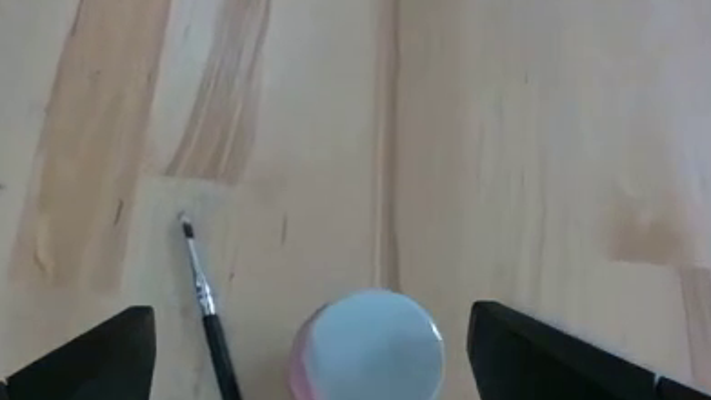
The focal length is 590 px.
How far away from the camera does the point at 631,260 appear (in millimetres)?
238

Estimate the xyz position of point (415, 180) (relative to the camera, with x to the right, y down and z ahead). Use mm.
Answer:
(22, -7, 239)

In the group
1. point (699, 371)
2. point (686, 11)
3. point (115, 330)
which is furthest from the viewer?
point (686, 11)

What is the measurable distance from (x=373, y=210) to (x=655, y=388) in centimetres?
16.0

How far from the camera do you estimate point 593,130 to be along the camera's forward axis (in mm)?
256

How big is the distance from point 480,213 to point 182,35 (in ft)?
0.473

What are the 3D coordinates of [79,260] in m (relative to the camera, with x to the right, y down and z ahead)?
(-0.105, 0.023, 0.211)

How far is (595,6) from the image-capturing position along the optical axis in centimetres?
27.8

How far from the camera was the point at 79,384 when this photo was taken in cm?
6.8

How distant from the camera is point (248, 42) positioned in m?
0.253

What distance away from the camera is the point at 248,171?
23.2 cm

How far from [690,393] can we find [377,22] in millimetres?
214

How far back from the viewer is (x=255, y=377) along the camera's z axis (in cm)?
20.5

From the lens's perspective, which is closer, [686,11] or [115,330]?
[115,330]

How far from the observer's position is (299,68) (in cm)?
25.1

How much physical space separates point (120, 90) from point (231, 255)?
86 millimetres

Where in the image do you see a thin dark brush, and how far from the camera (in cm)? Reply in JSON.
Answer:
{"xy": [228, 375], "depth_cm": 20.2}

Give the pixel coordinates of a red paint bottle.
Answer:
(368, 364)

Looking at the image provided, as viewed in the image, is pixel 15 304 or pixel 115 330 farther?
pixel 15 304
